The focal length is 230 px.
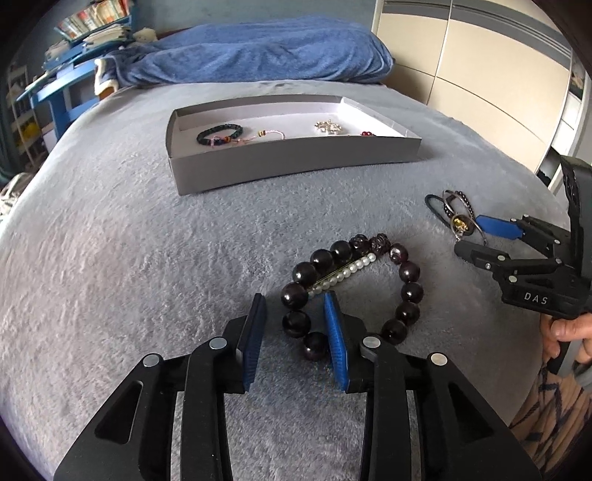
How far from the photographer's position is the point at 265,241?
15.1 centimetres

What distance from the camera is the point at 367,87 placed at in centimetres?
81.1

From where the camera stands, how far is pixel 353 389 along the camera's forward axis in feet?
0.205

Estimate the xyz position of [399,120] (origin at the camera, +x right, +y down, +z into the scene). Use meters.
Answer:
(0.241, -0.290, 0.438)

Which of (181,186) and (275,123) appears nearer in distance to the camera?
(181,186)

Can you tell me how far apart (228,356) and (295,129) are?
300 millimetres

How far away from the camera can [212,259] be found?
0.136 meters

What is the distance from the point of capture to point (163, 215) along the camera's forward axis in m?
0.159

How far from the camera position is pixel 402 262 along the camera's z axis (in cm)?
14.1

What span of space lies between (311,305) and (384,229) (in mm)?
89

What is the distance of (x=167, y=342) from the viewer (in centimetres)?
9.7

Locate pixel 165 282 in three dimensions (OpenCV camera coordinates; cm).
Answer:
(-7.9, 2.3, 12.1)

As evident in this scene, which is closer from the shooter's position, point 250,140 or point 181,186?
point 181,186

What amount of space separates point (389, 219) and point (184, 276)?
6.27 inches

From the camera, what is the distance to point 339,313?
0.096 m

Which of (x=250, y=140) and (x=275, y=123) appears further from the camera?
(x=275, y=123)

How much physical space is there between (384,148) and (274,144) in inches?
5.19
